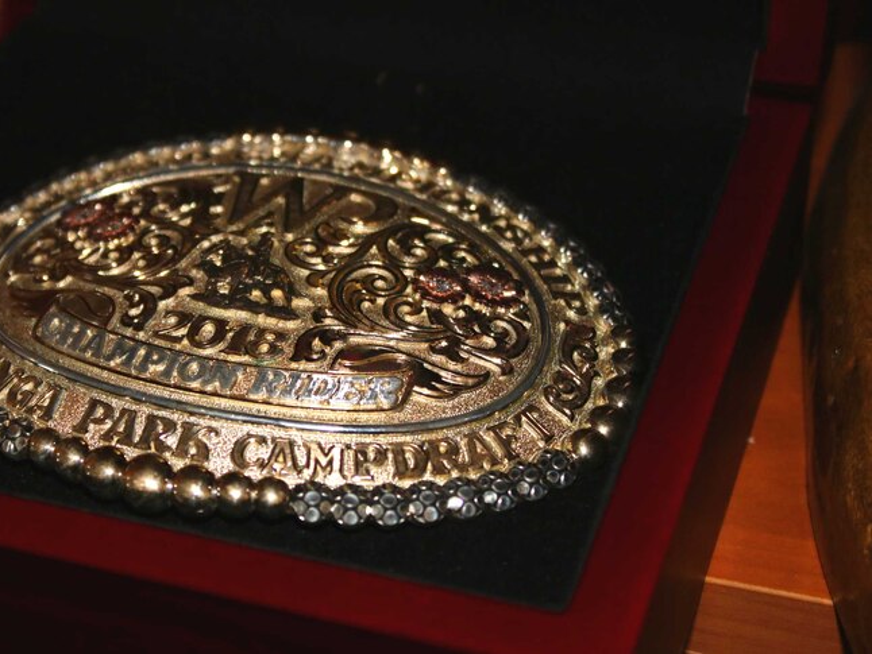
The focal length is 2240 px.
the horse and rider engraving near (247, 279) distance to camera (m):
0.35
